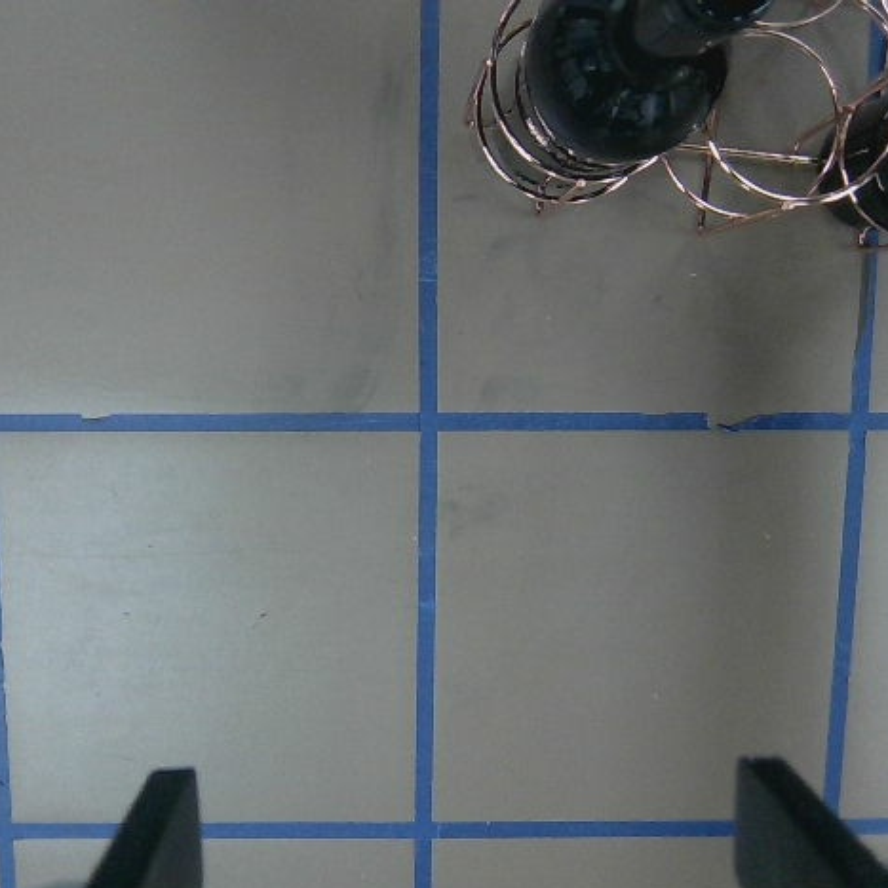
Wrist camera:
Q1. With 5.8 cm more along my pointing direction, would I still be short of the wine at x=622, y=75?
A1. yes

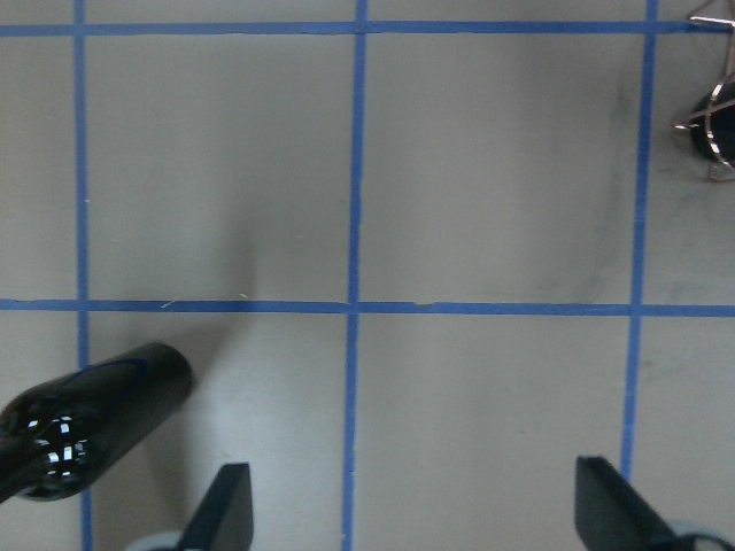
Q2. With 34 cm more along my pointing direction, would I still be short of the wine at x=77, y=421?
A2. no

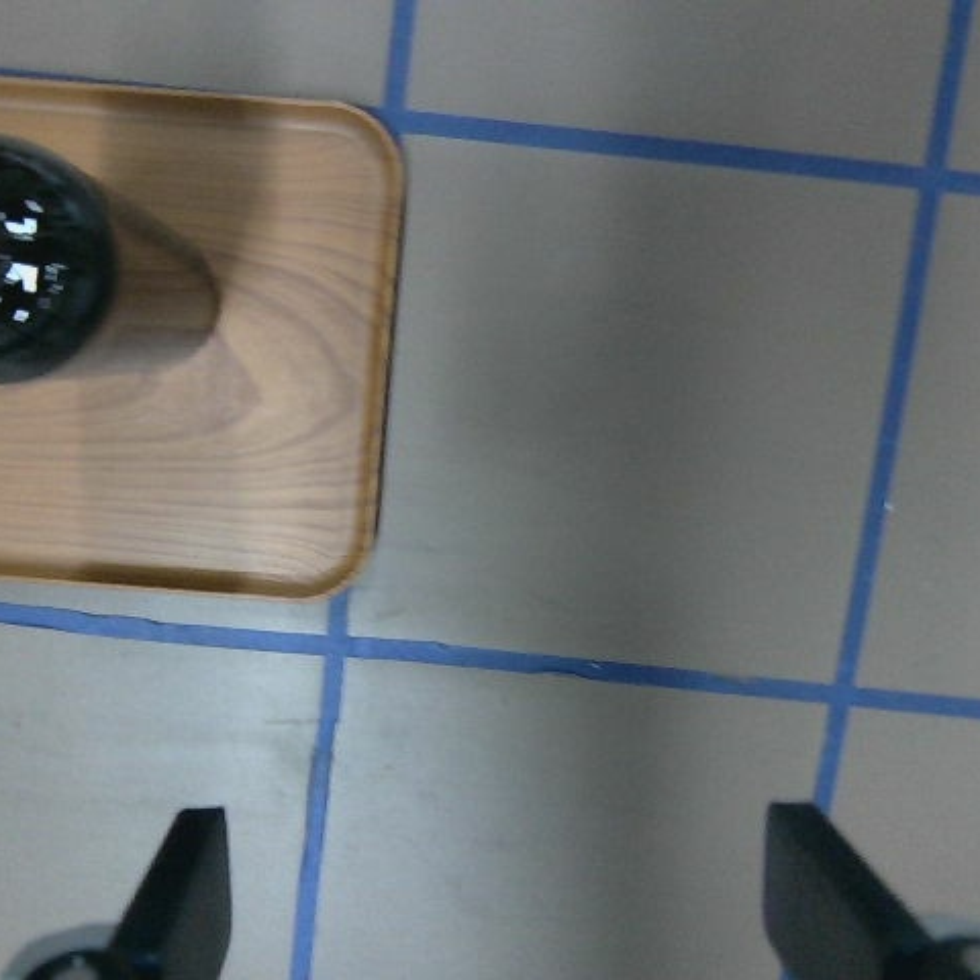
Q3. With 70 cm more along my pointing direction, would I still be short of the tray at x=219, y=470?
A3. no

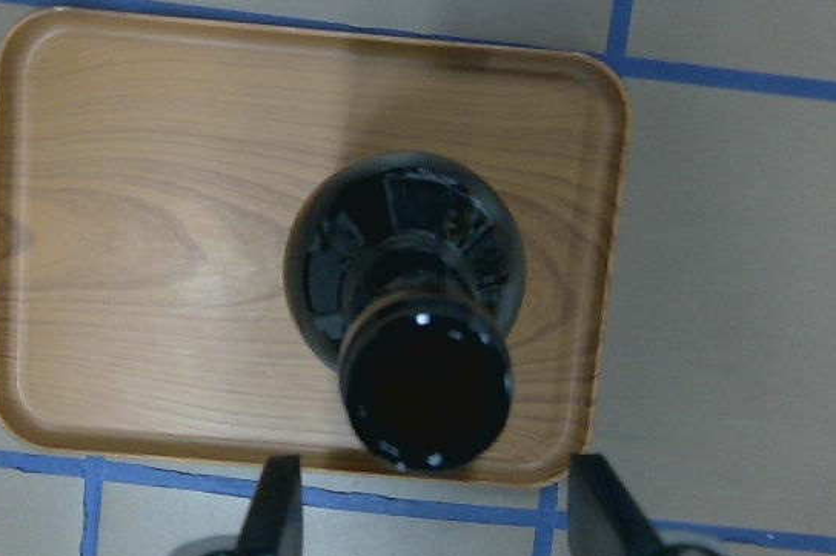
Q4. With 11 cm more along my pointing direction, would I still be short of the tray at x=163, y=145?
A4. yes

